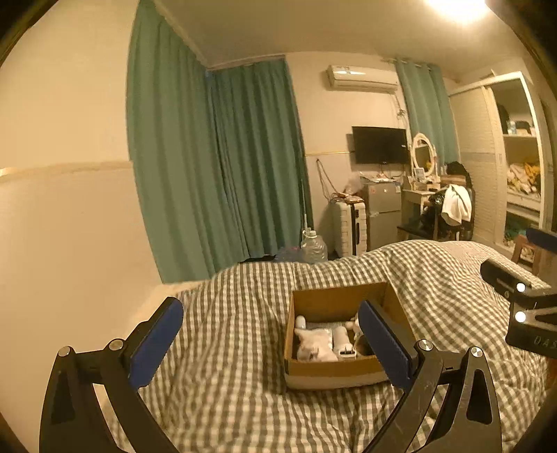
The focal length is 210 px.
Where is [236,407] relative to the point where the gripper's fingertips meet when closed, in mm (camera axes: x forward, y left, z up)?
(102, 48, -204)

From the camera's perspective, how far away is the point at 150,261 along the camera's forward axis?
819mm

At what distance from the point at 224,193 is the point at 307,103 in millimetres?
1439

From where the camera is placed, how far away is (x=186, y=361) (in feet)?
1.170

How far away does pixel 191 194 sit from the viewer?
1.478 metres

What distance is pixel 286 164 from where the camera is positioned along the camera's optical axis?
231.9 centimetres

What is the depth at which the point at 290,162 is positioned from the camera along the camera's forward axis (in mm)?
2312

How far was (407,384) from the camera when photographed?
50 mm

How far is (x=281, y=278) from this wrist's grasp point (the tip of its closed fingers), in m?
0.453

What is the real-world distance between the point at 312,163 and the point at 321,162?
0.106m

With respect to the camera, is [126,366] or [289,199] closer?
[126,366]

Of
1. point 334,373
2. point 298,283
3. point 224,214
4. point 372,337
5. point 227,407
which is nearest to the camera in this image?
point 372,337

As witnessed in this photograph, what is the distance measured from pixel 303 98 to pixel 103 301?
2572 millimetres

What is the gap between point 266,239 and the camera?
2.578 m

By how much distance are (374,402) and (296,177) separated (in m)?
2.323

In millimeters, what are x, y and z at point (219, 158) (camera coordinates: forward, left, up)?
(2242, 575, 896)

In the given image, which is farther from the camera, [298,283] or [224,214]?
[224,214]

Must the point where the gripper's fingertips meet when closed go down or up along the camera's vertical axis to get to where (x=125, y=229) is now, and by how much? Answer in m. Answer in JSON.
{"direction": "up", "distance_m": 0.070}

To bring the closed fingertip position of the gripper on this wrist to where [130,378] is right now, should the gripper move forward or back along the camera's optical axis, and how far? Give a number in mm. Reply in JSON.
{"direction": "back", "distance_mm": 80}

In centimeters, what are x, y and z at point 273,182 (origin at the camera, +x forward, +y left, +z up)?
(236.6, -3.8, 63.9)

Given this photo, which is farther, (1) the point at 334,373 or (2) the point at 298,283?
(2) the point at 298,283

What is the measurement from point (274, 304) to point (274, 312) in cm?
2.1

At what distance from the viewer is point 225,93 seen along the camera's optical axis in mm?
2092

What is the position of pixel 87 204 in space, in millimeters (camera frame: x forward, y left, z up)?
(469, 557, 104)

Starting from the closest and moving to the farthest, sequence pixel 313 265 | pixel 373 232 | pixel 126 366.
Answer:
1. pixel 126 366
2. pixel 313 265
3. pixel 373 232

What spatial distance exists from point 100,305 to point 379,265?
0.841 meters

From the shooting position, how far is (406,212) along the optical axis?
203.8 centimetres
